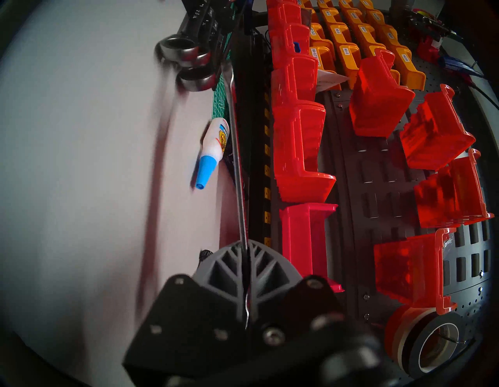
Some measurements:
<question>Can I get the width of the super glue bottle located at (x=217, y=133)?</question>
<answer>23 mm</answer>
